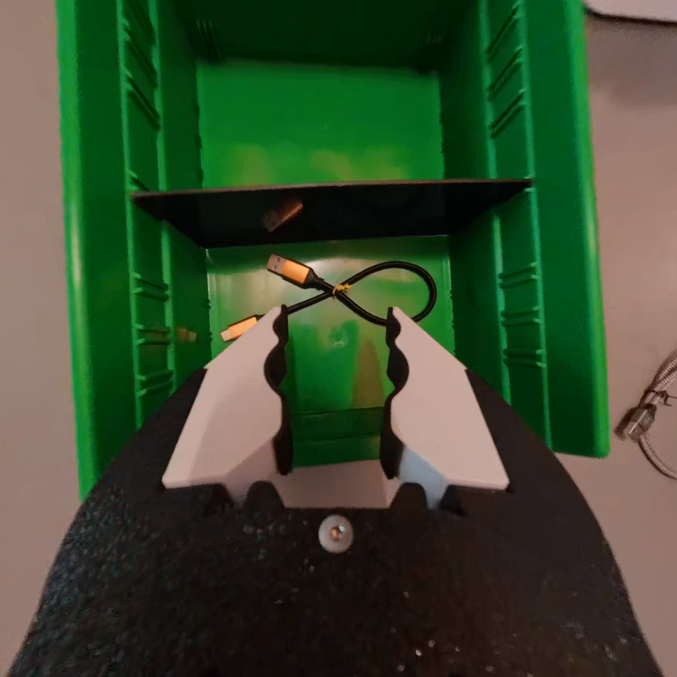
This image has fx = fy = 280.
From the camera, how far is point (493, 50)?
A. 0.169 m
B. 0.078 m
A
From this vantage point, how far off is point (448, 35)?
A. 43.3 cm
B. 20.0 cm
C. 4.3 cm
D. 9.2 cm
B
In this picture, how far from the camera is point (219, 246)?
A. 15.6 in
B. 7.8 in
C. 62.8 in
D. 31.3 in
B
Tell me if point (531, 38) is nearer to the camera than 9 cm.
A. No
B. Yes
A
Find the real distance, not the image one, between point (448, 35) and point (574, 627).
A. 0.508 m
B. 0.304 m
B
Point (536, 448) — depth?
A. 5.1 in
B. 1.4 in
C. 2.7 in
C
